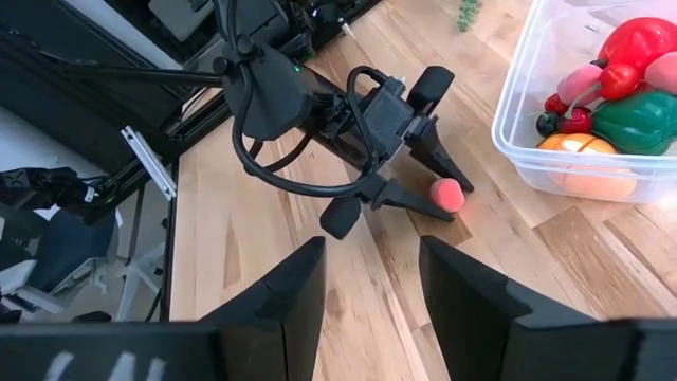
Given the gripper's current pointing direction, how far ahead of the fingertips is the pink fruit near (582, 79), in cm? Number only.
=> 19.4
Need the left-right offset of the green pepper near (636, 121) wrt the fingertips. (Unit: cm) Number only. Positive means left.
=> -19.8
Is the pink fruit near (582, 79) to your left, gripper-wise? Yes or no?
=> no
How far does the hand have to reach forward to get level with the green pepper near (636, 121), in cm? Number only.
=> 15.2
